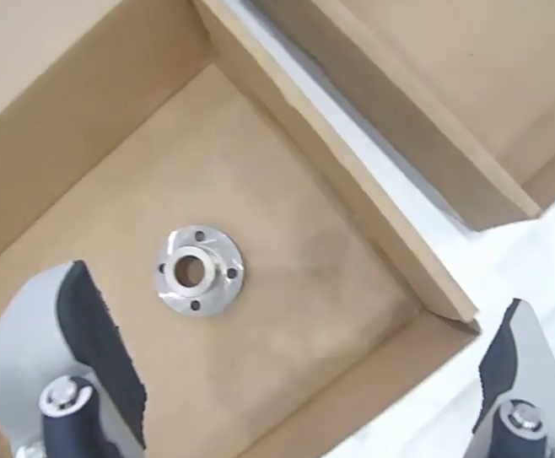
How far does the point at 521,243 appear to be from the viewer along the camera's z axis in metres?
0.233

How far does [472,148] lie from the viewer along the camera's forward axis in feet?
0.575

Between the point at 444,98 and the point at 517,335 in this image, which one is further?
the point at 444,98

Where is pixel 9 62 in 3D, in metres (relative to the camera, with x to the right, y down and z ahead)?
(-0.146, -0.090, 0.231)

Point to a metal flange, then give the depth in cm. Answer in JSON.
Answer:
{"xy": [197, 270], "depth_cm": 24.3}

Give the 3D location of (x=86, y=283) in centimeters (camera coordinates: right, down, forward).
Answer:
(-4.7, 1.3, 10.0)

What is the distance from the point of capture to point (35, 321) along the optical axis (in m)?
0.081

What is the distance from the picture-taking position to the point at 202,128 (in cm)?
26.2

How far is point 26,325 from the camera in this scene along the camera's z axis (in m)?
0.081

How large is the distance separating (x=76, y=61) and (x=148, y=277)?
0.406 ft

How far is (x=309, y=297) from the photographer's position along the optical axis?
243 mm

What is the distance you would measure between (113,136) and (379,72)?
0.541ft

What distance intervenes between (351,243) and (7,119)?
7.75 inches

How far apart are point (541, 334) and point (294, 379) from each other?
0.546 ft

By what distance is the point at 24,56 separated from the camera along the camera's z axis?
0.743ft

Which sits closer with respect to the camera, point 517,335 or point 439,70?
point 517,335

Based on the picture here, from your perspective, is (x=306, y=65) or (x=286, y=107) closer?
(x=286, y=107)

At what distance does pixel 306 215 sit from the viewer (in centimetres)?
24.8
